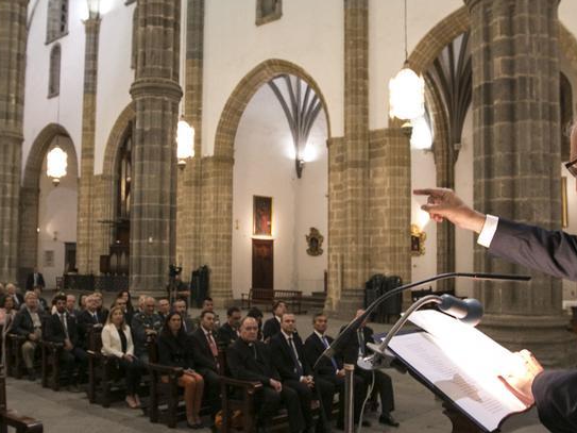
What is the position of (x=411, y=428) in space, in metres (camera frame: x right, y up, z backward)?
(1.17, -2.02, -6.28)

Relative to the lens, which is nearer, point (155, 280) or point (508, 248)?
point (508, 248)

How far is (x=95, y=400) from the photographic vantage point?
24.0 feet

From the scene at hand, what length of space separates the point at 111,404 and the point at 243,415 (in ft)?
7.48

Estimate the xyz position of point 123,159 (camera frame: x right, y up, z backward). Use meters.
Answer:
(-6.07, 2.10, -23.99)

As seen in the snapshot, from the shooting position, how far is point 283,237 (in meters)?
23.5

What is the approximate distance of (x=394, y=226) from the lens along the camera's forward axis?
15.4m

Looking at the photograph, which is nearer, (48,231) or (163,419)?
(163,419)

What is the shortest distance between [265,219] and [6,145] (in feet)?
29.9

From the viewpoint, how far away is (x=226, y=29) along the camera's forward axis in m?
19.8

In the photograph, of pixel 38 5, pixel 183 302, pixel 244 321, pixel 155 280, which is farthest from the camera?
pixel 38 5

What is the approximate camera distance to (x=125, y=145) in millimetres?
23978

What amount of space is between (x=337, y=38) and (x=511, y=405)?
16.1m

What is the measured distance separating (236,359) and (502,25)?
14.3 feet

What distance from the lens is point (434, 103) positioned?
2081 centimetres

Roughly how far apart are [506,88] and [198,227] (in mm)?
14256

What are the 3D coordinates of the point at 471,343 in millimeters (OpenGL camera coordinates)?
(426, -297, -1555)

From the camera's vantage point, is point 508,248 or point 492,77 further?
point 492,77

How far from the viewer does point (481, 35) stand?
23.6 feet

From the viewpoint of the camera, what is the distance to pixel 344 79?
16.2 meters

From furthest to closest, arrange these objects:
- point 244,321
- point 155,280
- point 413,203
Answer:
1. point 413,203
2. point 155,280
3. point 244,321

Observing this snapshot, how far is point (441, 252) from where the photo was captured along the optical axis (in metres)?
20.0

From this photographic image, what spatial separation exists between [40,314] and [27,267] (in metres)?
18.7
